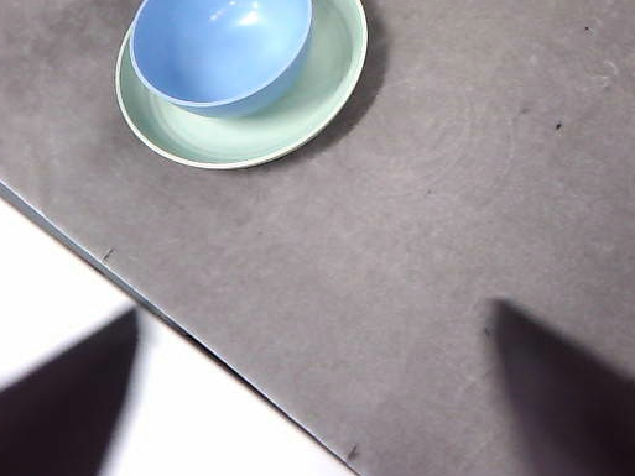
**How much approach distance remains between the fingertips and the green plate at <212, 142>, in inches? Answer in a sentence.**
Depth-wise, along the approach, the green plate at <212, 142> lies in front of the fingers by 11.9 in.

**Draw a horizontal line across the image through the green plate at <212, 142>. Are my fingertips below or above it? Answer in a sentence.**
The fingertips appear below the green plate at <212, 142> in the image.

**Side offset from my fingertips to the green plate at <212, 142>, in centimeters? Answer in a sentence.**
Measured left/right from the fingertips, the green plate at <212, 142> sits 8.0 cm left.

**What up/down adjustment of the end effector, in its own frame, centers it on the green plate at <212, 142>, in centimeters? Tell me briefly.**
It's 5.2 cm down in the gripper's frame.

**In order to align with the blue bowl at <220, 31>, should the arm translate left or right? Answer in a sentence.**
Relative to my fingers, the blue bowl at <220, 31> is on my left.

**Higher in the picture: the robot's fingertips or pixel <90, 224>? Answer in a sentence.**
Pixel <90, 224> is higher in the picture.

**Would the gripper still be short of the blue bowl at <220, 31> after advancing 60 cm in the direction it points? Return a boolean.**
False

